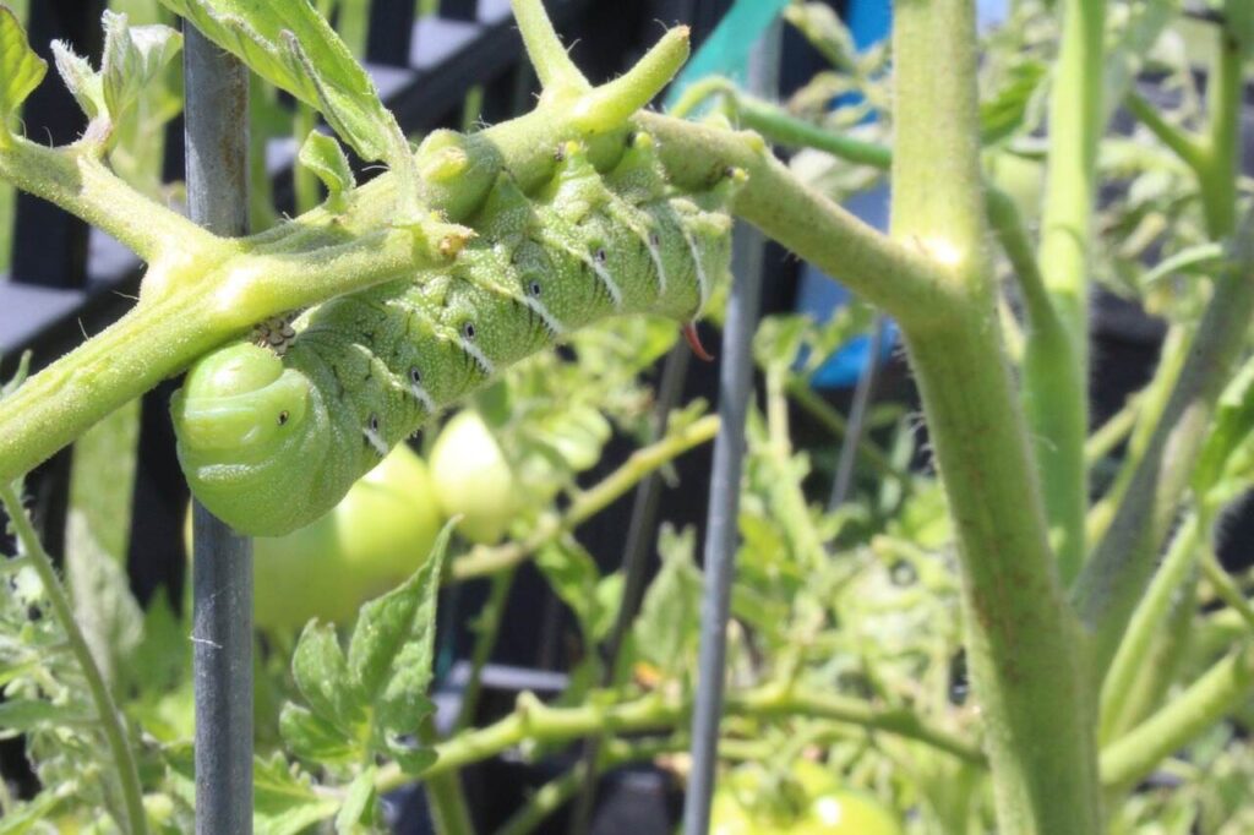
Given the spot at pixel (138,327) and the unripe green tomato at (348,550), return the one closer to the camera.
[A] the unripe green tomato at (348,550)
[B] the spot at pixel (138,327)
B
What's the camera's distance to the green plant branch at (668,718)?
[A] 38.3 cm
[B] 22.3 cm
A
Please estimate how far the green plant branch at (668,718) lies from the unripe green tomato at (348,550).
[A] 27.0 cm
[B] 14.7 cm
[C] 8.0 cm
C
